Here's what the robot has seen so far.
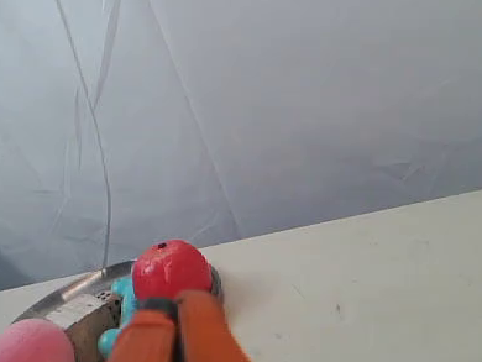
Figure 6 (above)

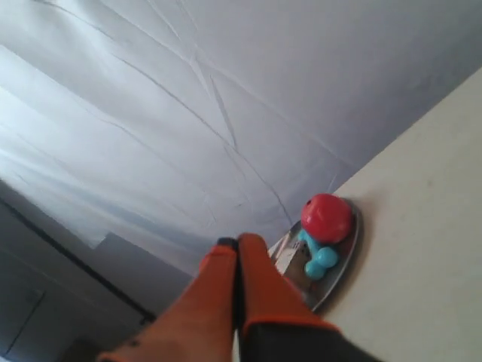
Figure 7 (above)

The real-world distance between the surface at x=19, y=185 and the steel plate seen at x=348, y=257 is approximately 39 in.
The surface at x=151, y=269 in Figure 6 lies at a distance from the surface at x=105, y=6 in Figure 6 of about 15 in.
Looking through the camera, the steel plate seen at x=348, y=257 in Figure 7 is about 21 in away.
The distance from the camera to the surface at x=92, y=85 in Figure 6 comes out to 33 in.
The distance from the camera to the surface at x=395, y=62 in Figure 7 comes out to 28 in.
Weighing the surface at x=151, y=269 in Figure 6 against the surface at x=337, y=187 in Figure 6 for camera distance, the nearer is the surface at x=151, y=269 in Figure 6.
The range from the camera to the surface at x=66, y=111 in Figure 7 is 37 in.
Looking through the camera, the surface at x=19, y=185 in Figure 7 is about 44 in away.
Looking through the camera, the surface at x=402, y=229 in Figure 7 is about 19 in away.
